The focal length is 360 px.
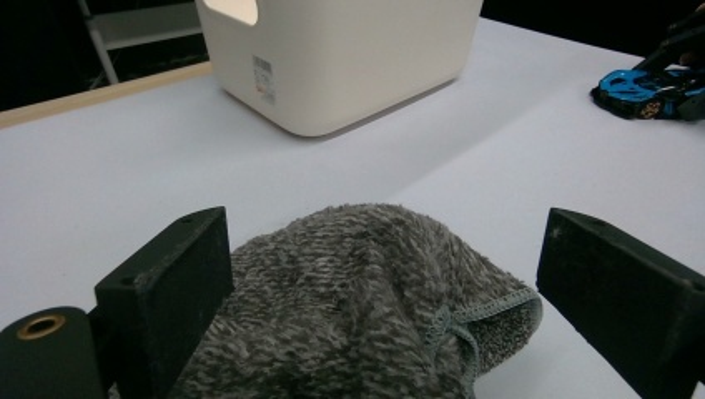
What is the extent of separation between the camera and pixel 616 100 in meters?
0.362

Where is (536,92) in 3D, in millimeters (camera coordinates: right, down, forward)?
(206, -121, 403)

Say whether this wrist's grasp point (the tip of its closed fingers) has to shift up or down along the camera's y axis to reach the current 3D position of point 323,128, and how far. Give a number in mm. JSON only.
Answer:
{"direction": "up", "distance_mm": 66}

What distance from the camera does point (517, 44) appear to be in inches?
20.59

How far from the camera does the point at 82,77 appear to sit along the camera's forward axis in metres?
1.299

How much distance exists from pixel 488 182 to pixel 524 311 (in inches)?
5.41

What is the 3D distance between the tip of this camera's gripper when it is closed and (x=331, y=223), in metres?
0.046

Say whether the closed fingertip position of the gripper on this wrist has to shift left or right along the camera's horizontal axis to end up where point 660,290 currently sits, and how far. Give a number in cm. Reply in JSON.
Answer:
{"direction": "right", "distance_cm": 4.7}

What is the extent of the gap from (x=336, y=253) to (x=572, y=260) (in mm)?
84

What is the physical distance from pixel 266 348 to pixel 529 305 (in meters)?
0.113

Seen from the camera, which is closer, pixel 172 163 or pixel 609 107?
pixel 172 163

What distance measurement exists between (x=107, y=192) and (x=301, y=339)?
221mm

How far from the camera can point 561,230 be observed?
0.298 ft

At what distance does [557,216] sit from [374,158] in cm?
21.0

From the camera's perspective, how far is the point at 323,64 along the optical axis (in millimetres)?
262

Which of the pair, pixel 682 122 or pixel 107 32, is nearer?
pixel 682 122

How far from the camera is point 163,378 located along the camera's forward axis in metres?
0.065

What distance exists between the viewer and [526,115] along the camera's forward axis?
36.0 cm

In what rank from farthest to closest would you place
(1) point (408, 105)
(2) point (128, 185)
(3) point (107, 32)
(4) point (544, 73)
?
(3) point (107, 32), (4) point (544, 73), (1) point (408, 105), (2) point (128, 185)

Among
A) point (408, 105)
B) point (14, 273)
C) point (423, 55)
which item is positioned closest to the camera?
point (14, 273)

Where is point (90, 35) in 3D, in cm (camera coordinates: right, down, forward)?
(-100.7, -63.0, 137.5)

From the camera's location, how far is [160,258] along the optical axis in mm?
67

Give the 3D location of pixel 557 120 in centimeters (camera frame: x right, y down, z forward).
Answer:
(20.3, -7.9, 35.6)

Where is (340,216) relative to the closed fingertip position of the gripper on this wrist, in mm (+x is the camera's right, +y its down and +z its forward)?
(-15, 0, 43)

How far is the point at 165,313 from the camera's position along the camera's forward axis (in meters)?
0.065

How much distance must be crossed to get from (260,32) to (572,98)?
335mm

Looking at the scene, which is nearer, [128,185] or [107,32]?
[128,185]
